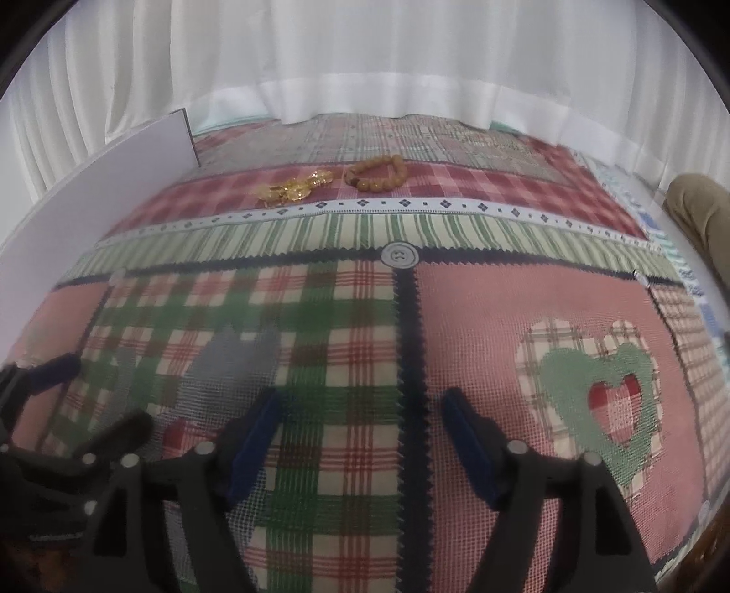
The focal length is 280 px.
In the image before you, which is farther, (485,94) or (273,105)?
(273,105)

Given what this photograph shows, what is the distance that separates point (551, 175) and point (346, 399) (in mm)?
384

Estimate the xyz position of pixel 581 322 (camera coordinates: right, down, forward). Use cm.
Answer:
(13.9, 0.5, 13.5)

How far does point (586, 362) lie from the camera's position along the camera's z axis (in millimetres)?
118

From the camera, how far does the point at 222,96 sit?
0.43 metres

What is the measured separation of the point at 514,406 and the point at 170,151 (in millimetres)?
443

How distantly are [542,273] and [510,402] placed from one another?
0.10 m

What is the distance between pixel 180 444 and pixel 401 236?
18.0 cm

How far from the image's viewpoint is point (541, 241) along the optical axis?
18.2 centimetres

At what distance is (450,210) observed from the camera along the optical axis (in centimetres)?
20.4

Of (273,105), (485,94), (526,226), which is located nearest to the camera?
(526,226)

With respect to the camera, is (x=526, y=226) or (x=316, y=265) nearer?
(x=316, y=265)

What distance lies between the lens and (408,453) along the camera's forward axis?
0.10 m

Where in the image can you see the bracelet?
[378,175]

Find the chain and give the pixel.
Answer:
(295, 187)

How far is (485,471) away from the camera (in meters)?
0.07

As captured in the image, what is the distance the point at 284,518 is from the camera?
86 mm

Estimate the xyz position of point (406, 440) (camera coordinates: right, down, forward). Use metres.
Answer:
(0.019, 0.052, 0.105)

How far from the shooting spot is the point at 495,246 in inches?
6.93
